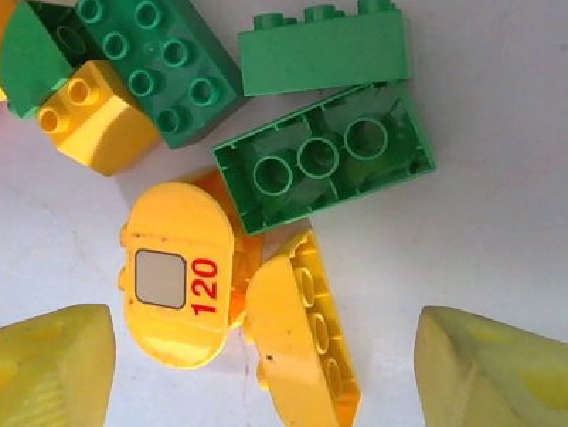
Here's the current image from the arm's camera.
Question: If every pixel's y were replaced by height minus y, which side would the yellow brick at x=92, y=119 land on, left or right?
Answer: Left.

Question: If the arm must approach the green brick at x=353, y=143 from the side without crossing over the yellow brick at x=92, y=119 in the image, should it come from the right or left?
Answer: Right.

